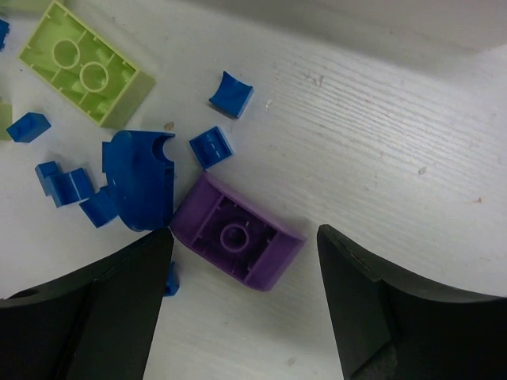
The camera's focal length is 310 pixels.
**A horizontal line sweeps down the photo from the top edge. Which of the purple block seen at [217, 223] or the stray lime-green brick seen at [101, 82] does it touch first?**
the stray lime-green brick

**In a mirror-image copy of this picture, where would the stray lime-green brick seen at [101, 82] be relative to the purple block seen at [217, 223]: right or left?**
right

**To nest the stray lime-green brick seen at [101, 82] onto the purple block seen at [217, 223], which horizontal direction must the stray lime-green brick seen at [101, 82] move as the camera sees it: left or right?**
right

